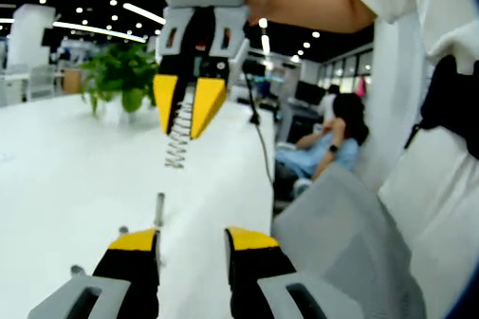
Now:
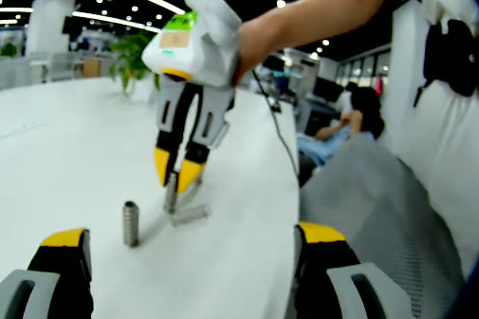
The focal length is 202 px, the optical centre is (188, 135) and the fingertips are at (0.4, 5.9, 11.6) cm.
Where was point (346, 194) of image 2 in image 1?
[320, 230]
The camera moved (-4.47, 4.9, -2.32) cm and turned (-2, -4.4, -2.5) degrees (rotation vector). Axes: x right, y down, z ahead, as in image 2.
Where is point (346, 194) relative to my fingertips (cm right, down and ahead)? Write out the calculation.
In image 1: (320, 230)
Lens distortion: too large to triangulate
Depth by eye ≈ 22.1 cm
Right of the camera ≈ 23.4 cm
Down from the camera ≈ 8.7 cm
Offset = (right, down, depth) − fingertips = (23.4, 8.7, 22.1) − (0.4, 5.9, 11.6) = (23.0, 2.8, 10.5) cm
Between the fingers? no
